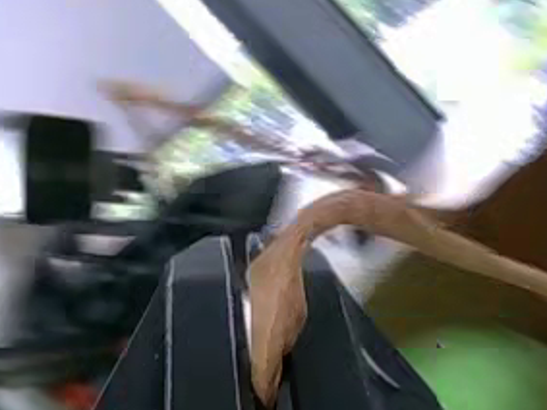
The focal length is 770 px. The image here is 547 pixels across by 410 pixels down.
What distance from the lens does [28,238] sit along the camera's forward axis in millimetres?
265

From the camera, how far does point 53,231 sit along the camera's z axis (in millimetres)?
264

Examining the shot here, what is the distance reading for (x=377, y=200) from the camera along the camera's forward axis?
9.4 cm

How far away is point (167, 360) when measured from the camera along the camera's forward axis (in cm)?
7.0

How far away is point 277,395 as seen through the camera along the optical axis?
0.069m

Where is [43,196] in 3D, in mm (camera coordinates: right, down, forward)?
(-82, -3, 265)

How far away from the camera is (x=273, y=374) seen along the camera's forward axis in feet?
0.225

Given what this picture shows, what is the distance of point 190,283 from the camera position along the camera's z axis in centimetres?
7.9

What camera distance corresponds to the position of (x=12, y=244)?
264mm

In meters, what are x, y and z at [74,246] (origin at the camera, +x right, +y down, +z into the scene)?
(-0.067, 0.014, 0.250)

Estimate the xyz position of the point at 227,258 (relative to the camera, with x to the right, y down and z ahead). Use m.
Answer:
(-0.005, 0.006, 0.084)

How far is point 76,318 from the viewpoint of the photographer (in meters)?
0.241
